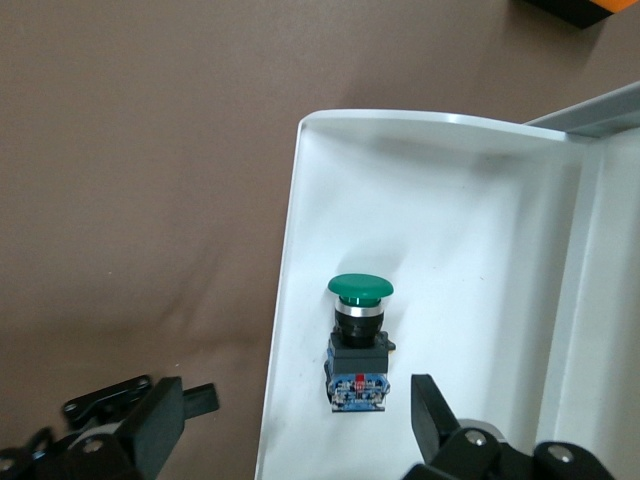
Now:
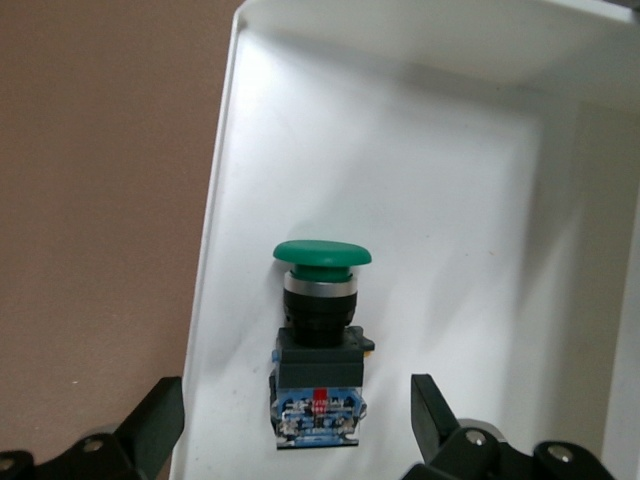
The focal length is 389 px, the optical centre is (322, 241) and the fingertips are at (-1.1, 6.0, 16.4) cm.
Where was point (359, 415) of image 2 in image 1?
[385, 391]
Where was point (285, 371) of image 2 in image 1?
[337, 363]
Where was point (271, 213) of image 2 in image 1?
[324, 255]
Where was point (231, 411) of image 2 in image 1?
[298, 387]
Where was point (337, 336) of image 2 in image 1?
[371, 340]
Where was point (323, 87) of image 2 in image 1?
[360, 166]
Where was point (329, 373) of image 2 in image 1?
[365, 365]
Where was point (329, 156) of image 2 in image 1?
[364, 214]
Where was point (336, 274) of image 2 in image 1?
[370, 302]
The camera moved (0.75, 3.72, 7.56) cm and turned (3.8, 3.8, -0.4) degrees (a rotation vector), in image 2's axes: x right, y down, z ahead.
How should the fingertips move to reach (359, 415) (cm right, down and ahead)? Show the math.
In image 1: (385, 391)
Lens distortion: small
With the camera's turn undone = (385, 391) rotated by (-3.8, -3.8, 0.4) degrees = (359, 420)
Parallax in y = 420 - 415 = 5 px, too small to triangulate
Depth by eye ~ 15.2 cm
Right of the camera = (x - centre x) * depth / focal length = (359 - 322) * 15.2 / 389 = 1.4 cm
Down from the camera = (y - centre y) * depth / focal length = (415 - 241) * 15.2 / 389 = 6.8 cm
Offset = (right, down, depth) - fingertips = (1.4, 6.8, 15.2) - (-1.1, 6.0, 16.4) = (2.5, 0.8, -1.2) cm
If I closed now, would that point be between the fingertips? maybe
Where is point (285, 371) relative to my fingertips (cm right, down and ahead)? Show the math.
In image 1: (337, 363)
Lens distortion: small
With the camera's turn undone = (337, 363) rotated by (-3.8, -3.8, 0.4) degrees = (310, 392)
Parallax in x = 310 - 285 = 25 px
Pixels from centre = 310 - 322 = -12 px
Depth = (focal length * move right - pixels from centre * move ahead) / parallax = (389 * 0.75 - (-12) * 7.56) / 25 = (291.75 - (-90.72)) / 25 = 382.47 / 25 = 15.3 cm
Right of the camera = (x - centre x) * depth / focal length = (285 - 322) * 15.3 / 389 = -1.5 cm
Down from the camera = (y - centre y) * depth / focal length = (371 - 241) * 15.3 / 389 = 5.1 cm
Offset = (right, down, depth) - fingertips = (-1.5, 5.1, 15.3) - (-1.1, 6.0, 16.4) = (-0.4, -0.9, -1.1) cm
If I closed now, would that point be between the fingertips? yes
